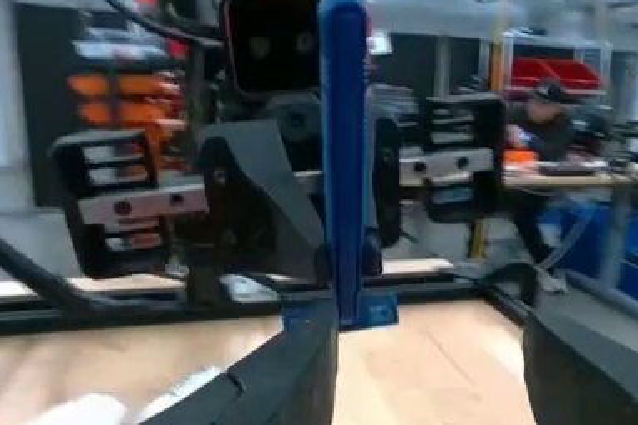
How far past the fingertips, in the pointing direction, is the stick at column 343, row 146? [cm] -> 2.4 cm
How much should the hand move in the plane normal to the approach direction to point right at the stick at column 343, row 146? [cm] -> 1.8 cm left and 3.1 cm up
